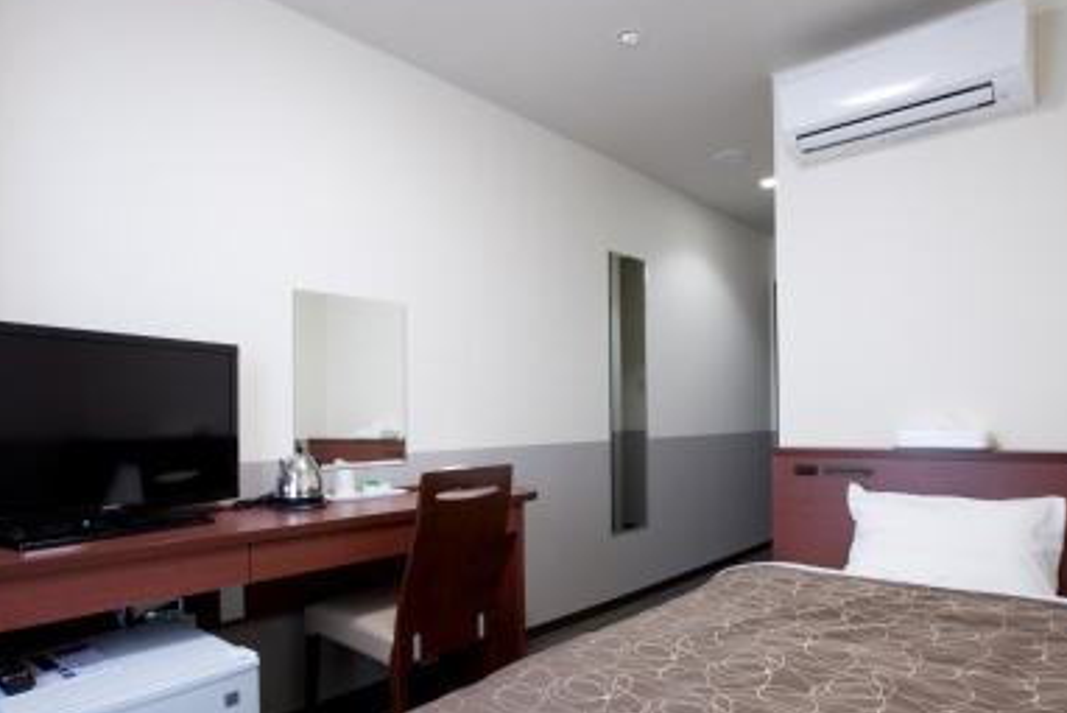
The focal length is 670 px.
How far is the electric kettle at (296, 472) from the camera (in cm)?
229.7
